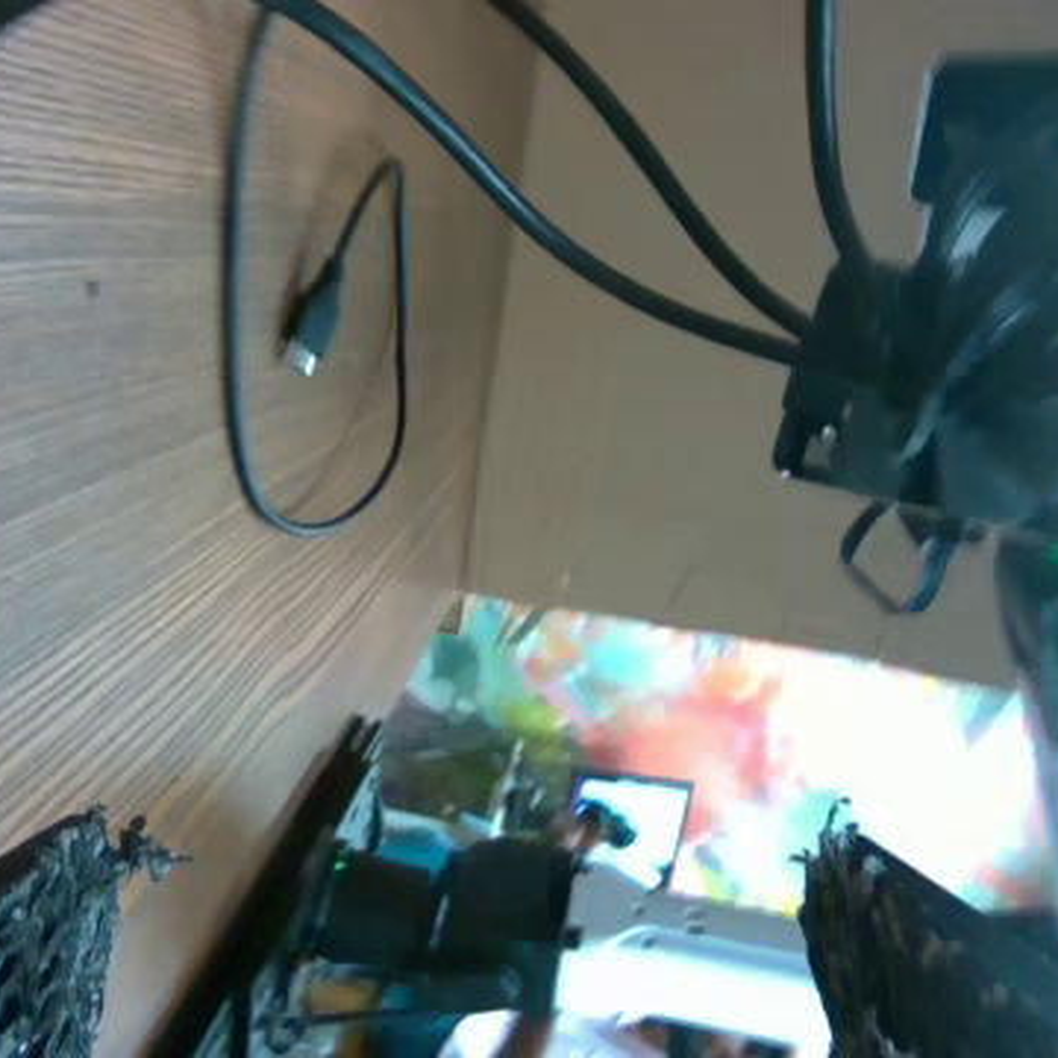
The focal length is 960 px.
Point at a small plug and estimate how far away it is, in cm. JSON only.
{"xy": [315, 310], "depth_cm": 40.6}
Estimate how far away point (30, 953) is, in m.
0.078
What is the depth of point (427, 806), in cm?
249.8
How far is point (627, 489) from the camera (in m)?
0.969
